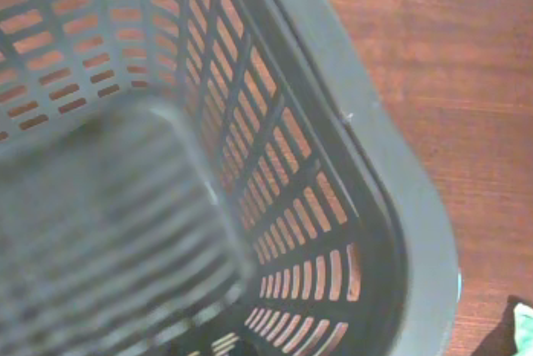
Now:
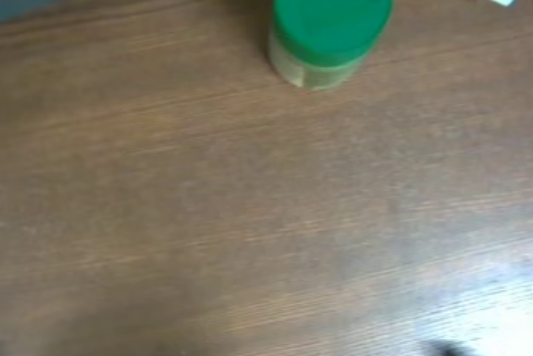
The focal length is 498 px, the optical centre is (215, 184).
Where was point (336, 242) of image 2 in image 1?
out of view
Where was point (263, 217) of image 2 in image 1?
out of view
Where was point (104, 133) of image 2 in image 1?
out of view
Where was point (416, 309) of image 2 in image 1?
out of view
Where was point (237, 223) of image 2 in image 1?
out of view
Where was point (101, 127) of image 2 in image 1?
out of view
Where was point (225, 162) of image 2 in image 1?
out of view
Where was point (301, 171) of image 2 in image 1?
out of view
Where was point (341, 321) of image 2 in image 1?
out of view
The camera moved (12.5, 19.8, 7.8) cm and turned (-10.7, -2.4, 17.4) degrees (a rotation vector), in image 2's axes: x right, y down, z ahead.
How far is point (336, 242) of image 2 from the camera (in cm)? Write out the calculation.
Same point in image 1: out of view, so can't triangulate
Estimated depth ≈ 35.2 cm
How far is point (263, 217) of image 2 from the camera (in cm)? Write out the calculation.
Same point in image 1: out of view, so can't triangulate
Estimated depth ≈ 35.7 cm
